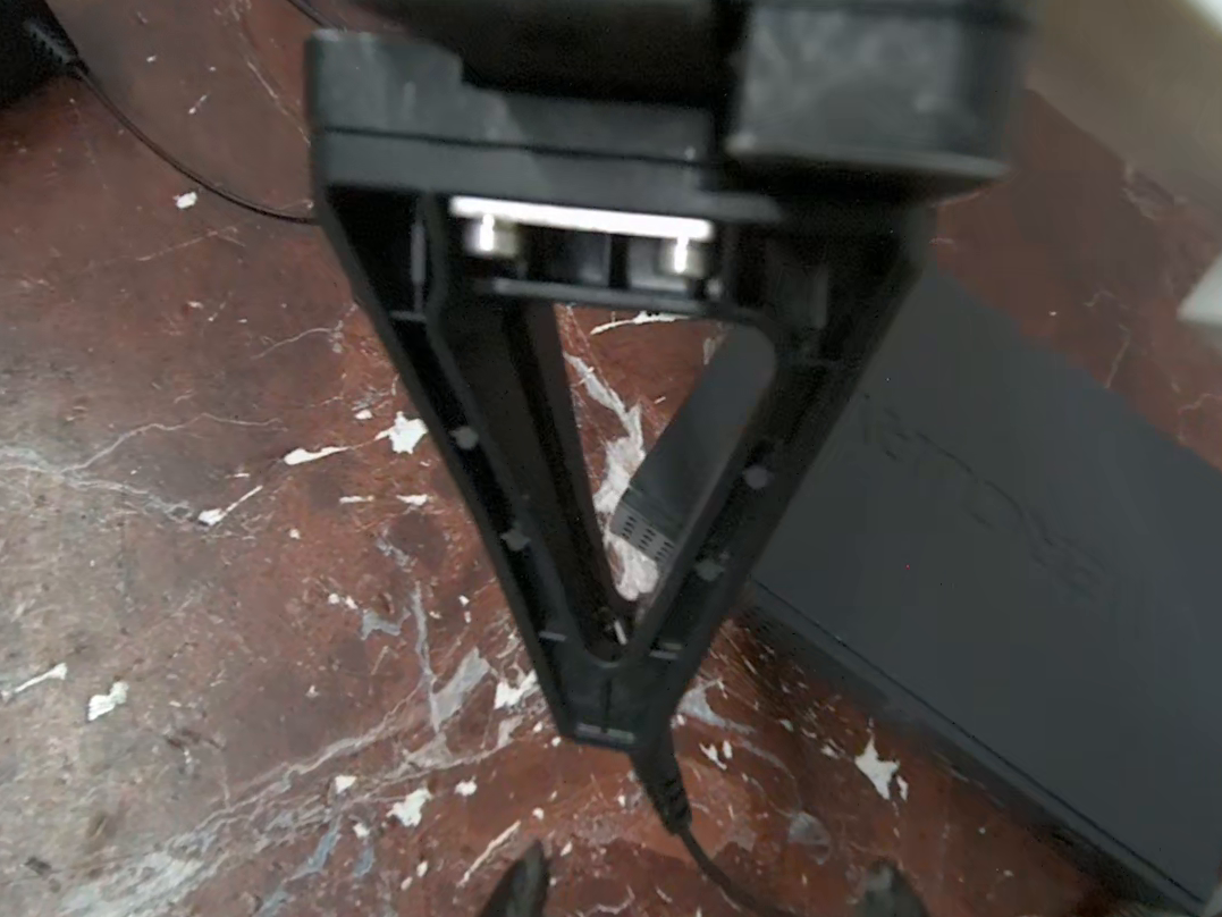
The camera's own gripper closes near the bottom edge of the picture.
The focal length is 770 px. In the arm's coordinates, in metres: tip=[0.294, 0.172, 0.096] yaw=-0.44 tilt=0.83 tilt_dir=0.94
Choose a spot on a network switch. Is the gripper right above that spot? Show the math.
Network switch: at (1045, 595)
Going straight down, the gripper lands at: (605, 830)
Gap right in the picture ~ 0.103 m
Gap up in the picture ~ 0.049 m
Picture right, in the arm's axes = (cos(yaw), sin(yaw)) = (cos(-0.44), sin(-0.44)) = (0.905, -0.426)
Picture up, in the arm's axes = (-sin(yaw), cos(yaw)) = (0.426, 0.905)
Move = gap right * picture right + gap up * picture up = 0.103 * (0.905, -0.426) + 0.049 * (0.426, 0.905) = (0.114, 0.000) m
New position = tip + move = (0.294, 0.172) + (0.114, 0.000) = (0.408, 0.172) m
Distance to move = sqrt(0.114**2 + 0.000**2) = 0.114 m
Lined up (within 0.02 m)? 0.114 >= 0.02, so no
